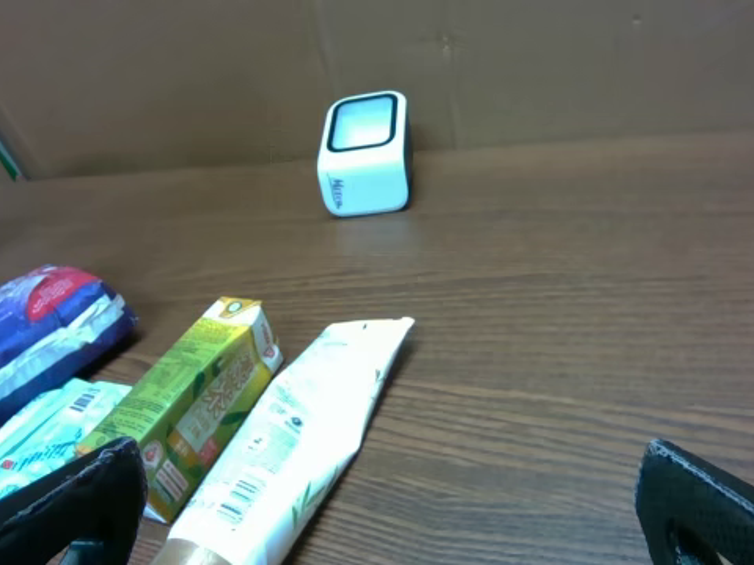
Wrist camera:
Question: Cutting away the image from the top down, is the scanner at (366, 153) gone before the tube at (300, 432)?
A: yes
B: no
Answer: A: yes

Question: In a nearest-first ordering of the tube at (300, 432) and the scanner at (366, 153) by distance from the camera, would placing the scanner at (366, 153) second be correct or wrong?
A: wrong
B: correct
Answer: B: correct

